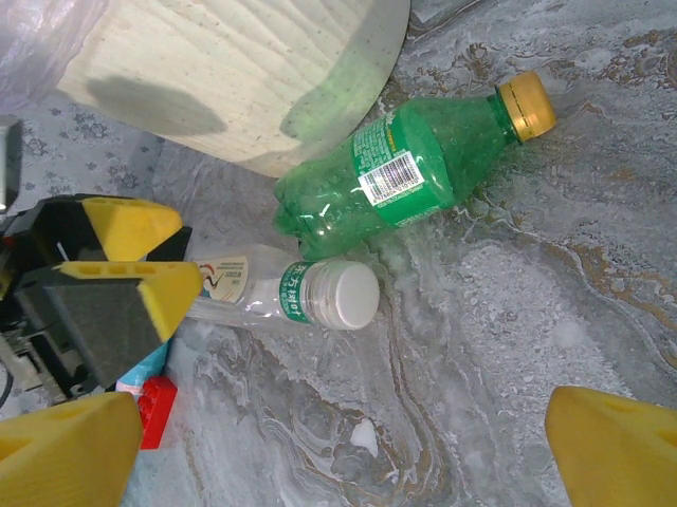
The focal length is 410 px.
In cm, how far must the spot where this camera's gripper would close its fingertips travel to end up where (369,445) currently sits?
16.2

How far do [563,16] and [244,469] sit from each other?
359 millimetres

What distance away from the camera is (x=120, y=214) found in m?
0.284

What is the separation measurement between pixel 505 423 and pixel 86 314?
7.63 inches

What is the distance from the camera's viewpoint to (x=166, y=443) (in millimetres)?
400

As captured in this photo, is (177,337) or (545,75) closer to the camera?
(545,75)

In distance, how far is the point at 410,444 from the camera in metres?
0.218

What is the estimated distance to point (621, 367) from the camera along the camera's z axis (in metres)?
0.162

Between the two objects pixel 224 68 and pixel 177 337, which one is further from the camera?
pixel 177 337

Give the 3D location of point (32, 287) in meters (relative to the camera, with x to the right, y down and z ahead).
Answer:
(-0.129, 0.014, 0.172)

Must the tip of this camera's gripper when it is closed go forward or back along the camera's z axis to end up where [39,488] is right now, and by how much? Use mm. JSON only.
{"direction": "back", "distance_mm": 29}

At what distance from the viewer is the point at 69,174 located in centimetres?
60.7

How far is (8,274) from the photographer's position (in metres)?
0.204

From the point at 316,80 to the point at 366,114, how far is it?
0.171 ft

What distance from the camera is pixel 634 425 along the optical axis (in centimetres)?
7.1

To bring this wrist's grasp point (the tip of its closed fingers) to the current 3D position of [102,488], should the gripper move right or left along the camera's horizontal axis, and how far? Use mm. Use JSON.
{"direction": "left", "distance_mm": 48}

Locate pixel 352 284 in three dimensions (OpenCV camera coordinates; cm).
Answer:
(0.7, 1.7, 23.2)

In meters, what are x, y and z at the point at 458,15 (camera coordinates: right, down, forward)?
(0.080, -0.160, 0.275)

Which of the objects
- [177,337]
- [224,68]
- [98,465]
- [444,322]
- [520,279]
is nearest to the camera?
[98,465]

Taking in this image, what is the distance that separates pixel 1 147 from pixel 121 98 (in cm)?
7.8

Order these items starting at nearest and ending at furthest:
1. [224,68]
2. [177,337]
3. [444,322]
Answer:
1. [444,322]
2. [224,68]
3. [177,337]

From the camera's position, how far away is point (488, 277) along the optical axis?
212 mm

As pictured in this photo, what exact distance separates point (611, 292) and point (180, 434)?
37.5 centimetres

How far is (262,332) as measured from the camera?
33.6 cm

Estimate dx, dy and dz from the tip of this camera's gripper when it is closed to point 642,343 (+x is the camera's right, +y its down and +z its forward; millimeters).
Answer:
(117, 0, 66)

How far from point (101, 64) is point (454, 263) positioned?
0.224 m

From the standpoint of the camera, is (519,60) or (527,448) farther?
(519,60)
